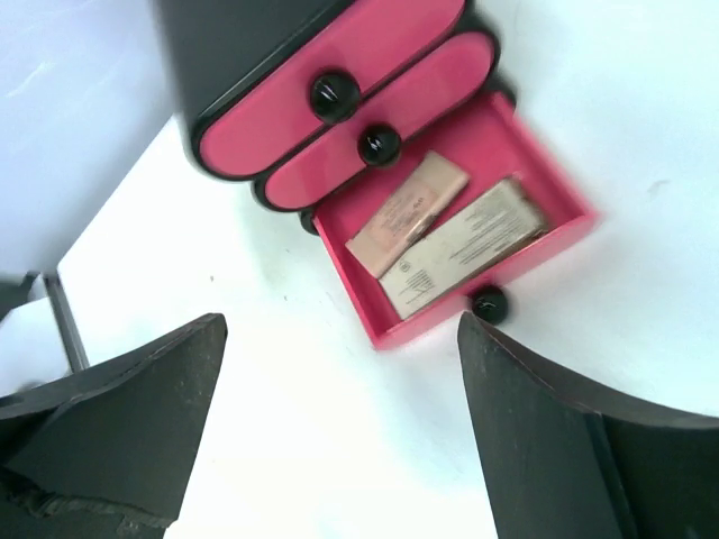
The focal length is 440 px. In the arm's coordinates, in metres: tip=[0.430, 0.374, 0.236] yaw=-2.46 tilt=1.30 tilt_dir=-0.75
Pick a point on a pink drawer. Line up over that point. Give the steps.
Pink drawer: at (363, 44)
Going straight down, the gripper lands at: (480, 393)
Gap right in the image ≈ -0.012 m
Gap up in the image ≈ 0.176 m
Image right, in the arm's axes = (cos(yaw), sin(yaw)) = (cos(-2.46), sin(-2.46)) = (-0.777, -0.630)
Image up, in the arm's axes = (-sin(yaw), cos(yaw)) = (0.630, -0.777)
Move = gap right * image right + gap up * image up = -0.012 * (-0.777, -0.630) + 0.176 * (0.630, -0.777) = (0.120, -0.129) m
Target = tip + move = (0.430, 0.374) + (0.120, -0.129) = (0.550, 0.245) m
Distance to move = sqrt(0.120^2 + (-0.129)^2) = 0.176 m
Lined up to begin with (within 0.02 m)? 0.176 >= 0.02, so no
